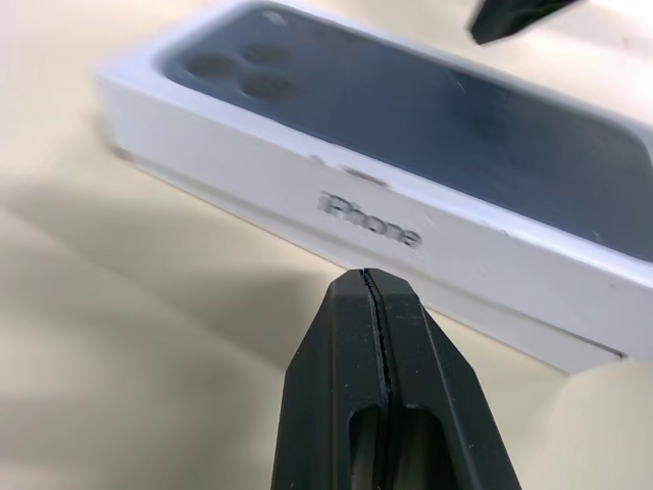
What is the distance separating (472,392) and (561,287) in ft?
0.184

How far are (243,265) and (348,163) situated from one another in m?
0.053

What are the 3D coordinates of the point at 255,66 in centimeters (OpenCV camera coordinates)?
(-2.3, -5.8, 12.8)

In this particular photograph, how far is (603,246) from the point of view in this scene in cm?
9.9

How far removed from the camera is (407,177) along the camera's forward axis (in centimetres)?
10.2

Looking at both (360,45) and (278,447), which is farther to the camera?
(360,45)

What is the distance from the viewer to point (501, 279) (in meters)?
0.107

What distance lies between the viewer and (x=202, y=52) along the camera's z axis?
5.06 inches

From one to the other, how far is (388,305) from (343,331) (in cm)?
1.0

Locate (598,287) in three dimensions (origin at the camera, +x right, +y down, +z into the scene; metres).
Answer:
(0.066, 0.010, 0.097)

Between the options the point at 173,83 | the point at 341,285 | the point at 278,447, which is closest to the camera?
the point at 278,447

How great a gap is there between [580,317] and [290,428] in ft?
0.287

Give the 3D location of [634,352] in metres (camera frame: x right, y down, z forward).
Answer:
(0.083, 0.029, 0.107)

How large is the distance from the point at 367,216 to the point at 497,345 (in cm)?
6.4

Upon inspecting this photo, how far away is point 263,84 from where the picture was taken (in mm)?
122

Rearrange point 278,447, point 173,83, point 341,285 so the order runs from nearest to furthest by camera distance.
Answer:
point 278,447
point 341,285
point 173,83

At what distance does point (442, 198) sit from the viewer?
0.099 meters

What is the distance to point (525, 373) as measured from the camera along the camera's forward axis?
0.129m

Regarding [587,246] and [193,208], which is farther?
[193,208]

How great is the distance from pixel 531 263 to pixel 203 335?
0.091 metres

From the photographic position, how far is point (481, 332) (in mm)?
129

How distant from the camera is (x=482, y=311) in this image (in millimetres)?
121

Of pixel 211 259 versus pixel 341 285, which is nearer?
pixel 341 285
